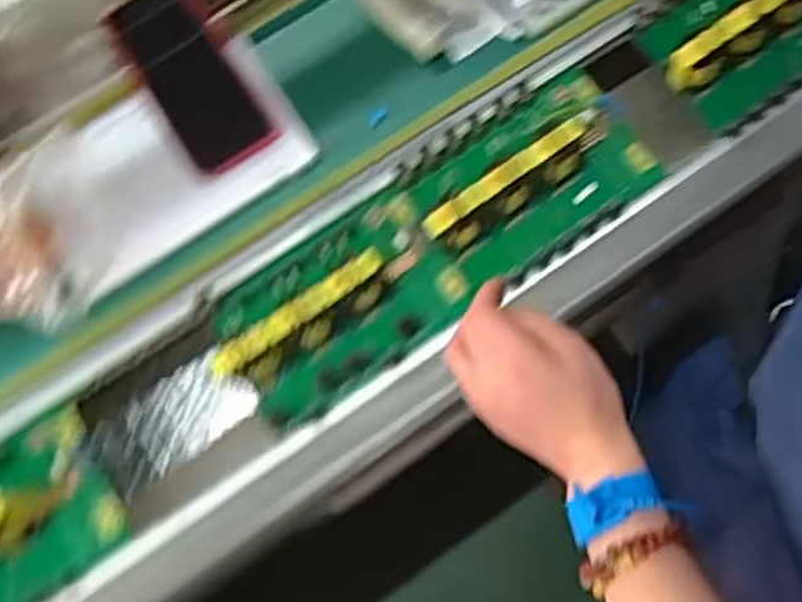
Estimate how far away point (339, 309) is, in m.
0.602
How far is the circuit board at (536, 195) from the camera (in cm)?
65.6
